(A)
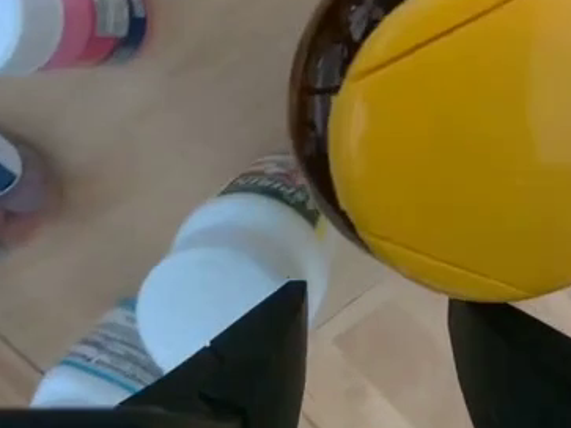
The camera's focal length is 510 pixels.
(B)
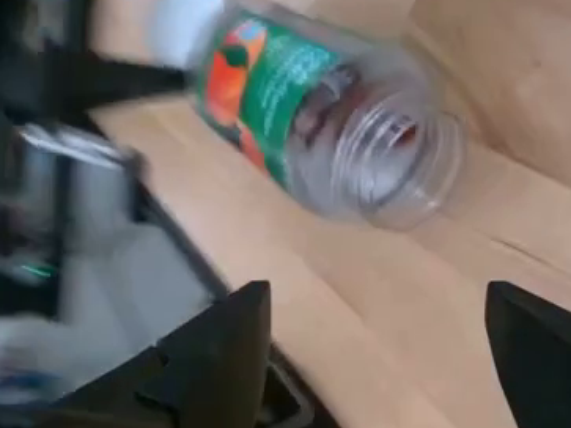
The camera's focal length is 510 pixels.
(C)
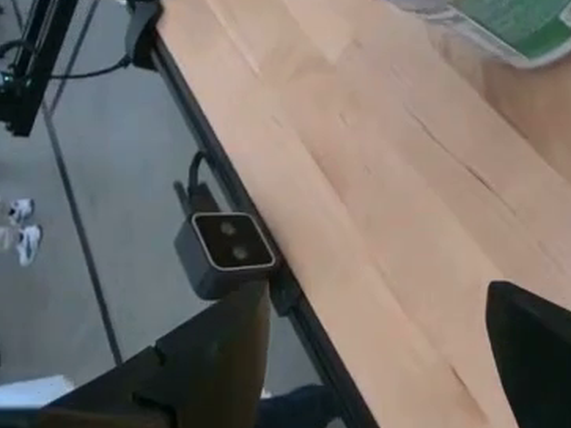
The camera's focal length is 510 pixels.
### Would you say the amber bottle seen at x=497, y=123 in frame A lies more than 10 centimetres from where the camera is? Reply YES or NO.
NO

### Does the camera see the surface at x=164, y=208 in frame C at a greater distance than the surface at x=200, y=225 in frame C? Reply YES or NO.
YES

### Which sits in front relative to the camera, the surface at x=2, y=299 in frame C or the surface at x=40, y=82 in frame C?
surface at x=40, y=82 in frame C

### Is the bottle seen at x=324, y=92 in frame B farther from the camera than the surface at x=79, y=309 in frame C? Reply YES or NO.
NO

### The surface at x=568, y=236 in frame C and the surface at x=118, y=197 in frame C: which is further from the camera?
surface at x=118, y=197 in frame C

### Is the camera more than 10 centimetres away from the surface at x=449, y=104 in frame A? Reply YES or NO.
NO

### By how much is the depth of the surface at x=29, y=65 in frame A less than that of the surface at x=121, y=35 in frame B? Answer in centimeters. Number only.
31

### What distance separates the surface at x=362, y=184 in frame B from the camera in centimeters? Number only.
16

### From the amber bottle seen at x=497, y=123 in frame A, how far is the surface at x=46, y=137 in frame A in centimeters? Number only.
21

